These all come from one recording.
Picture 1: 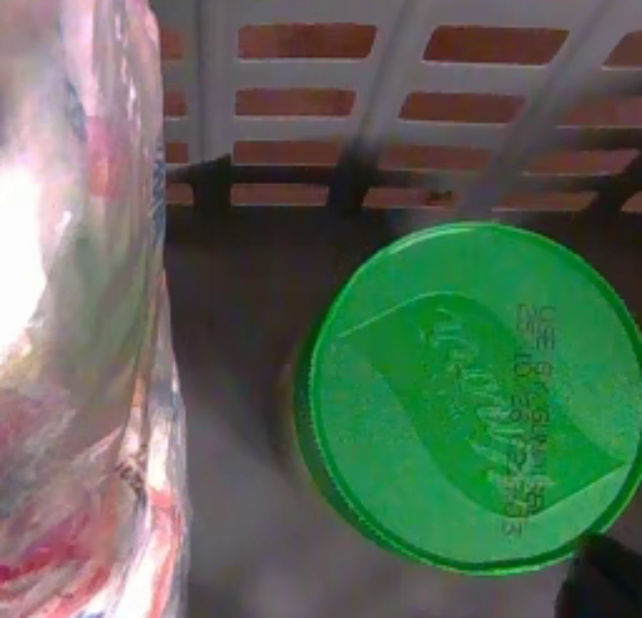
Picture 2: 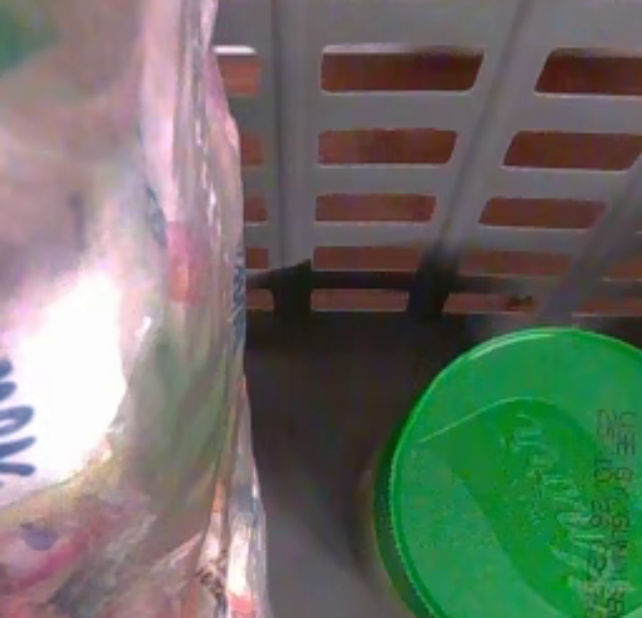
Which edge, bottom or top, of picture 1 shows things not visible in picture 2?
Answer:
Bottom
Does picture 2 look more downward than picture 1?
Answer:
No
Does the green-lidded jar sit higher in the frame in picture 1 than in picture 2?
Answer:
Yes
